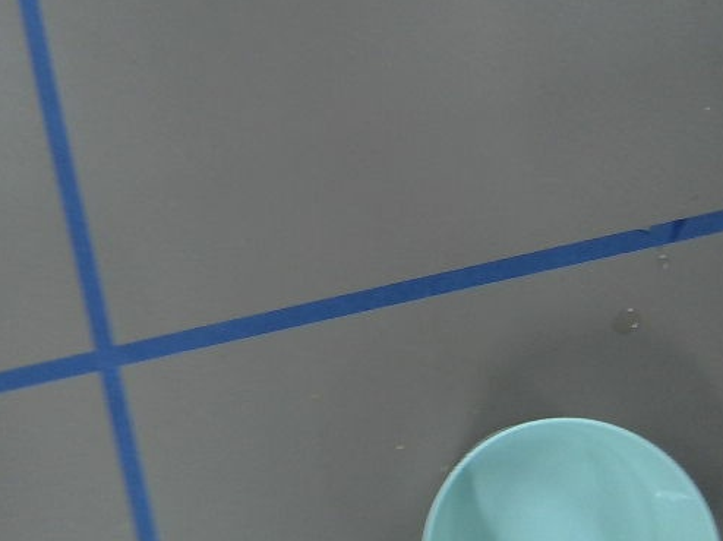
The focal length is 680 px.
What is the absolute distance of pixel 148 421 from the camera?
0.391 meters

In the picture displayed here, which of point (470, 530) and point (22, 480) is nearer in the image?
point (470, 530)

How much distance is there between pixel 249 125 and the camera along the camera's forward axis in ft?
1.232

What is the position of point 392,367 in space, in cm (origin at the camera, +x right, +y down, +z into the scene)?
(1.7, 5.4, 38.0)

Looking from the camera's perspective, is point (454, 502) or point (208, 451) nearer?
point (454, 502)

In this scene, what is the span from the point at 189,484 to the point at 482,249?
214mm

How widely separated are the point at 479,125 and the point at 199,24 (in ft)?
0.544

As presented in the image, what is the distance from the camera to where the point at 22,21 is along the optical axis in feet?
1.251

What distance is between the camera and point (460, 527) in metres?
0.365

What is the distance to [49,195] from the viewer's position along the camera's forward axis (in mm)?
387

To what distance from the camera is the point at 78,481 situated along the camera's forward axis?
397 millimetres

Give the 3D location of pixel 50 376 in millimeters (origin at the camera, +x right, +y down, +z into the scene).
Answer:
(-180, 61, 393)

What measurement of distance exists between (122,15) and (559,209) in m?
0.267

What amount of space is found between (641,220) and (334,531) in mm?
242

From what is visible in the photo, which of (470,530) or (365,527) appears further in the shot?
(365,527)

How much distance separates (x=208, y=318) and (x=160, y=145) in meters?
0.102

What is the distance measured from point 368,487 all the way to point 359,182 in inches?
6.75

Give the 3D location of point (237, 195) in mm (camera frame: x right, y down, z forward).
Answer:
(-69, -42, 379)

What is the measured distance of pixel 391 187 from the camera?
37.3 centimetres

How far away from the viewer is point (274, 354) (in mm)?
384

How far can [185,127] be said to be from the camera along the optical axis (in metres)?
0.378
